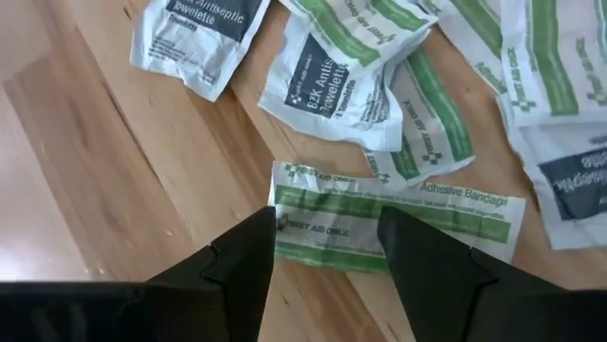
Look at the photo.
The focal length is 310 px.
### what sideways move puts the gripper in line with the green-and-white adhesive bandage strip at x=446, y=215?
Right: 3.8 cm.

